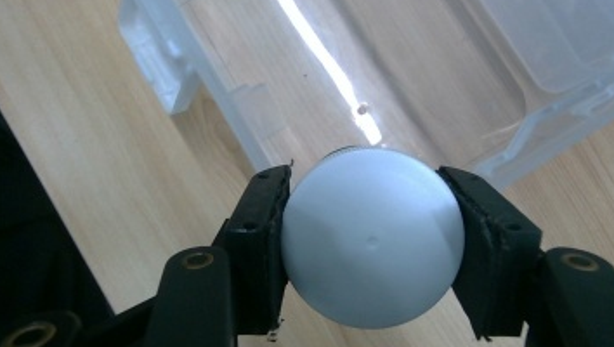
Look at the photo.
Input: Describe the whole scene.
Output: A gripper holds a pale, round-topped object between its two jaws. Beyond it, a clear plastic container sits on a light surface with a wood-grain look. A dark area is visible at the left edge.
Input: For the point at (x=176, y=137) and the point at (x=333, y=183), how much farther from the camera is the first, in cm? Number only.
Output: 19.5
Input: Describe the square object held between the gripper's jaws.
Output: The held object is round, not square.
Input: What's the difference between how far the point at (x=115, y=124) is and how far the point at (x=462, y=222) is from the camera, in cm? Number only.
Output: 20.0
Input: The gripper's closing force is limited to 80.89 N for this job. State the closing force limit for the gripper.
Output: The gripper's closing force limit is 80.89 N.
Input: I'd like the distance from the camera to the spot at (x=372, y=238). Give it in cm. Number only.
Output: 7.9
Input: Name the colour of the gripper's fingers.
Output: Black
